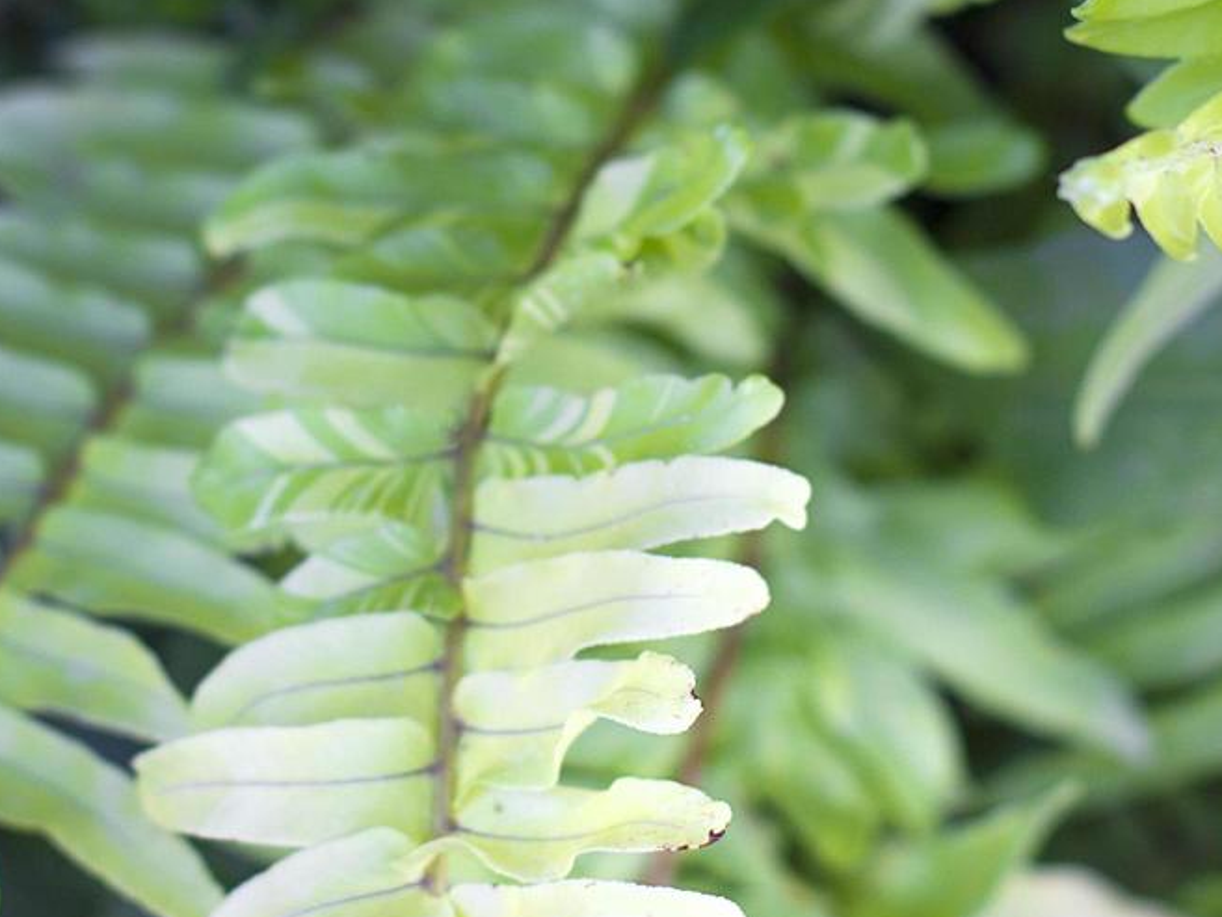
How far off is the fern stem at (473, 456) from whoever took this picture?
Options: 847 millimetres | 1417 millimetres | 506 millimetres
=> 506 millimetres
